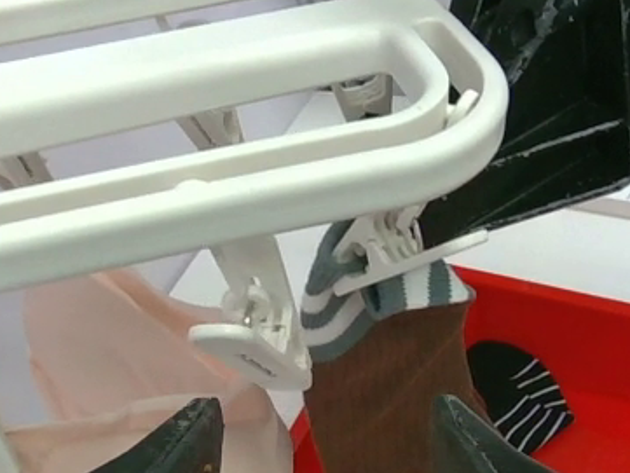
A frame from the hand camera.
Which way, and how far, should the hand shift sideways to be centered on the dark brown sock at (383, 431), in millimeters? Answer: 25 mm to the right
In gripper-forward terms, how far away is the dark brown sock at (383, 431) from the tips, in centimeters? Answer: 6.7 cm
